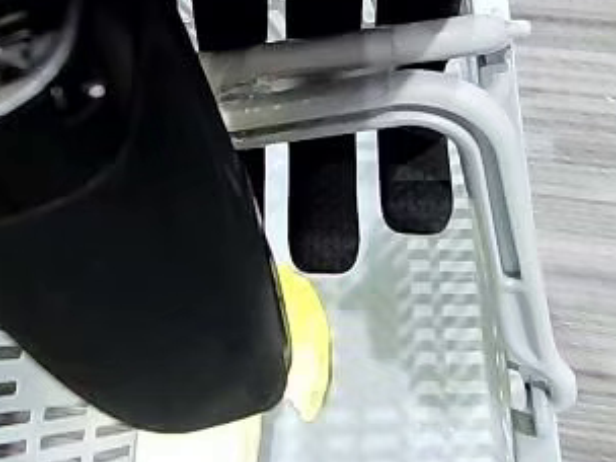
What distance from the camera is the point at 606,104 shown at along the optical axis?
74.4cm

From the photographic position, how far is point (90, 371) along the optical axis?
84 mm

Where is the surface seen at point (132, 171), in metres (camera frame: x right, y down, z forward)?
(-0.018, -0.006, 0.062)

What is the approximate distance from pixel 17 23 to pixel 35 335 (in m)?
0.040

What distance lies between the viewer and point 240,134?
0.098 m

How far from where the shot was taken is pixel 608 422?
604 mm

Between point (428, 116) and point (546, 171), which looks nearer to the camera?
point (428, 116)

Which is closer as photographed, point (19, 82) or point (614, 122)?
point (19, 82)

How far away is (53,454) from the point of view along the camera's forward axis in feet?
1.131

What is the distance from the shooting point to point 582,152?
715 mm

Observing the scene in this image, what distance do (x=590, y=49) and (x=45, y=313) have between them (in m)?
0.842

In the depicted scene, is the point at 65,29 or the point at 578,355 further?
the point at 578,355

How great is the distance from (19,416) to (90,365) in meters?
0.279

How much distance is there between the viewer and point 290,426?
42.2 cm

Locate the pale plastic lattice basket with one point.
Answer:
(440, 317)

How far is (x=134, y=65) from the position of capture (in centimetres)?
5.8

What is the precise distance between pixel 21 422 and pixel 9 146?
31.5 cm

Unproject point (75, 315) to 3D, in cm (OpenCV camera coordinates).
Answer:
(-2.8, 1.0, 7.3)
